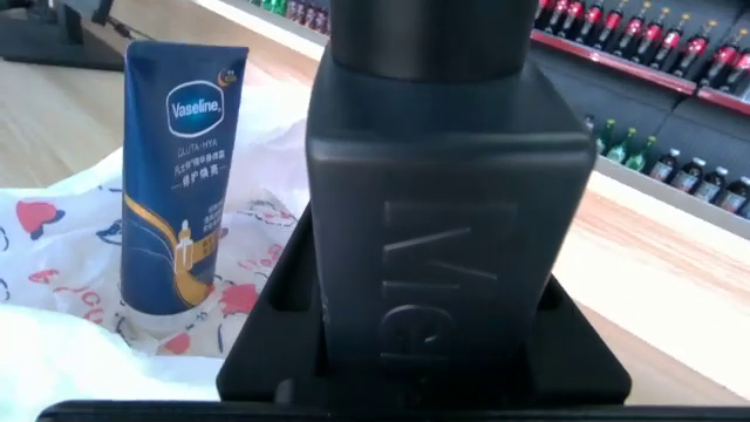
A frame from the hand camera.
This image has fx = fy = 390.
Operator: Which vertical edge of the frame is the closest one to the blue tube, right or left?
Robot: left
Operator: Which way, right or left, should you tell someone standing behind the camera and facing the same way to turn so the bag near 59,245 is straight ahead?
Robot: left
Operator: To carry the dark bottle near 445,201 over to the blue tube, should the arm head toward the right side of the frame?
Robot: no
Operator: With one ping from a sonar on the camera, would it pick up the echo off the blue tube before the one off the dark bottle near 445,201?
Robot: no
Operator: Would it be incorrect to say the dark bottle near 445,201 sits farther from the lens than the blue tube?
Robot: yes
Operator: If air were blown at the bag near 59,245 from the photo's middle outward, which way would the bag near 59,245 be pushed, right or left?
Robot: left
